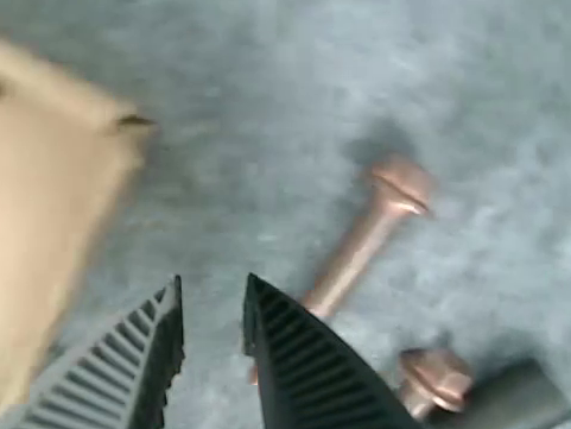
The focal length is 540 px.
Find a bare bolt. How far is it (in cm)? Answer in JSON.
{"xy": [372, 234], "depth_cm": 14.4}
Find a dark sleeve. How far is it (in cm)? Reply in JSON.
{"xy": [482, 404], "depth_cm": 15.3}
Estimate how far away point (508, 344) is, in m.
0.153
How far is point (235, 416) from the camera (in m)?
0.164
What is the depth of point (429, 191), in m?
0.142
